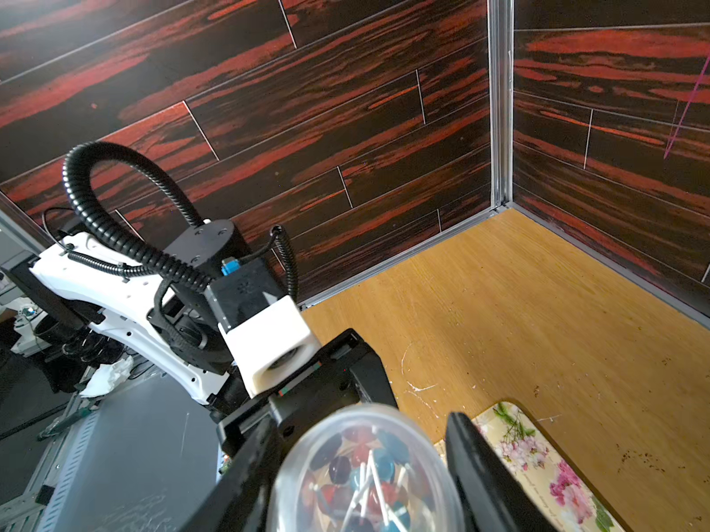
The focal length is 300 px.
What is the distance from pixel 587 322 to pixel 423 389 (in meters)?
0.308

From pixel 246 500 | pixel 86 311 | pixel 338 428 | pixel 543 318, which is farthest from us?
pixel 543 318

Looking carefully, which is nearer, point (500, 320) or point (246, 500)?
point (246, 500)

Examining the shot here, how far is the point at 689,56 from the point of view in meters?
0.367

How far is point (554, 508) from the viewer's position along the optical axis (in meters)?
0.371

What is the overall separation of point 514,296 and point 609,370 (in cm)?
18.7

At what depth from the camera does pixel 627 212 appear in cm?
53.0

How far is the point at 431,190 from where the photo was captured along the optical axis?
800 mm

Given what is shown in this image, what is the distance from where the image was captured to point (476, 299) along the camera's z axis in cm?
63.3

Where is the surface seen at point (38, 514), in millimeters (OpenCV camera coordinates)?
(-639, 469, 607)

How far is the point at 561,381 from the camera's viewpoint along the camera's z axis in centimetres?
47.3

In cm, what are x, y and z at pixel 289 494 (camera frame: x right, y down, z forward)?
(-1.7, 5.6, 7.9)

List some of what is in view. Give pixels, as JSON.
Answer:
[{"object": "candies", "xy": [380, 464]}]

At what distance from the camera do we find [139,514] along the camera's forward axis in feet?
1.767

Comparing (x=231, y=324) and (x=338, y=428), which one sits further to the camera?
(x=231, y=324)

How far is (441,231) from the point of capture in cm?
88.3

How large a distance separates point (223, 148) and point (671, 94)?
724mm

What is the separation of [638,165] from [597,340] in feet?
0.899
